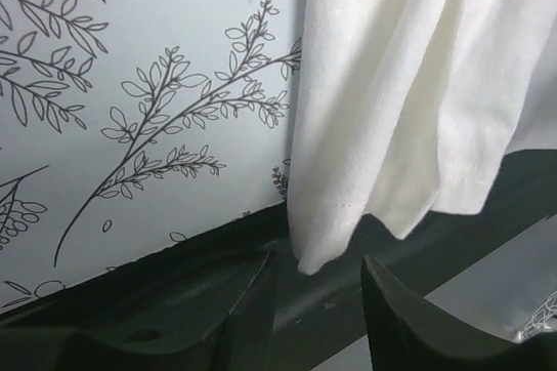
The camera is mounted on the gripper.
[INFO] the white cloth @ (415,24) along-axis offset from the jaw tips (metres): 0.027
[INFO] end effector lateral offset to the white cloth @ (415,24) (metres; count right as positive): 0.027
